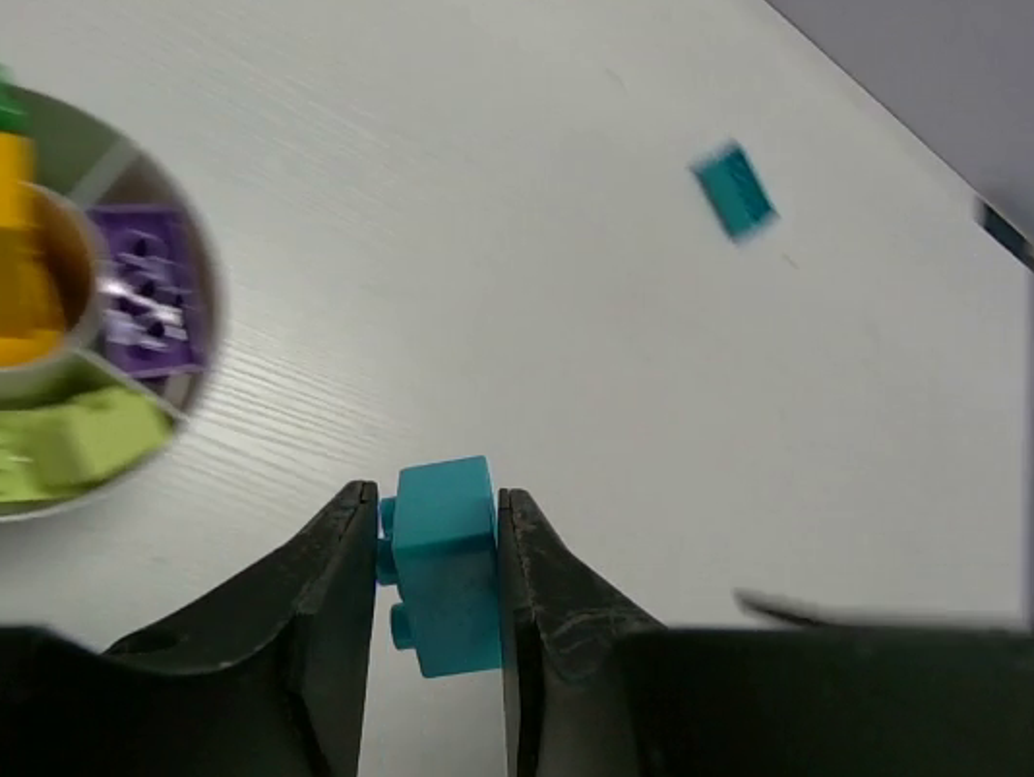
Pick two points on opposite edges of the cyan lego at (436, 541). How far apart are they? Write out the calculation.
Actual span ≈ 4.1 cm
Opposite edges: (433, 463), (442, 674)
Apparent span = √((442 − 433)² + (674 − 463)²) = 211 px
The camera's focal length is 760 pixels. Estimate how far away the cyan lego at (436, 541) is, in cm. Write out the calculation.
Depth = focal length × actual span / apparent span = 760 × 4.1 / 211 = 14.8 cm
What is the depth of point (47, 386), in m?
0.254
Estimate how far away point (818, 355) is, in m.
0.611
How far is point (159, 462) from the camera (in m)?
0.354
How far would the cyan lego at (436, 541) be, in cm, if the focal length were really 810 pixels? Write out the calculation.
Depth = focal length × actual span / apparent span = 810 × 4.1 / 211 = 15.7 cm
